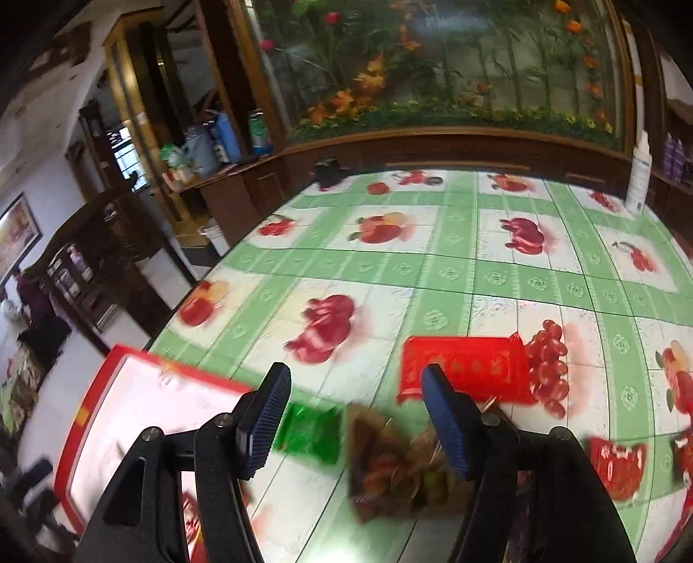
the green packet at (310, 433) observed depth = 17.8 centimetres
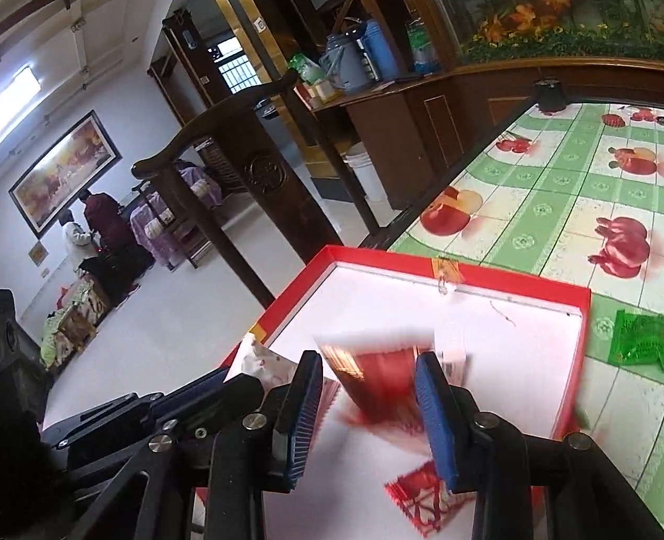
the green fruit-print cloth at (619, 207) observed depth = 23.2 centimetres
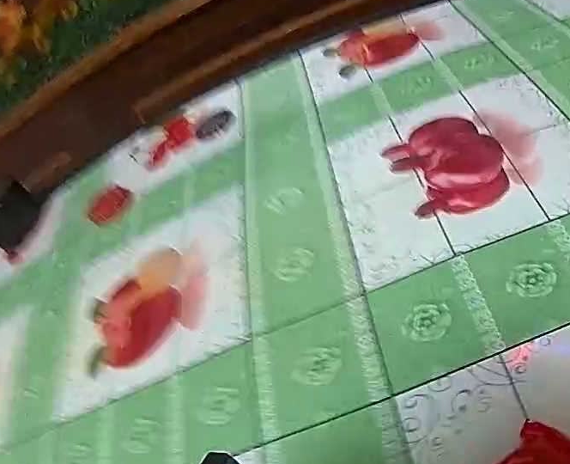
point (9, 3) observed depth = 98.7 centimetres
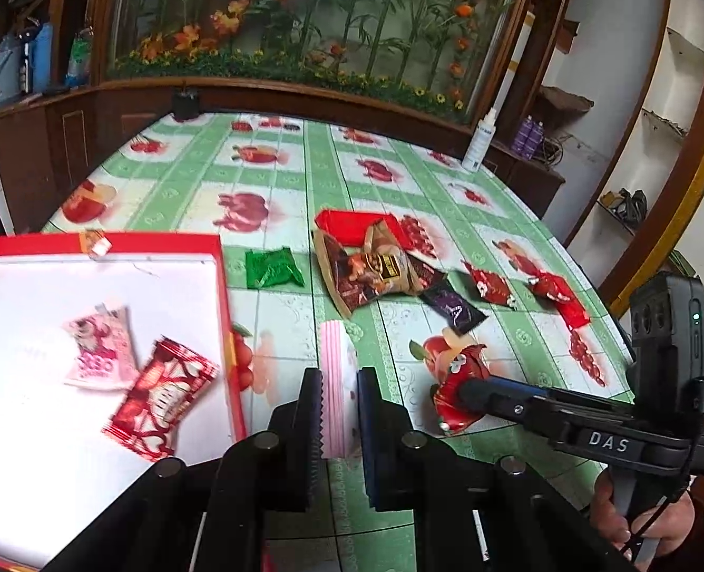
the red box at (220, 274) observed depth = 23.7 centimetres
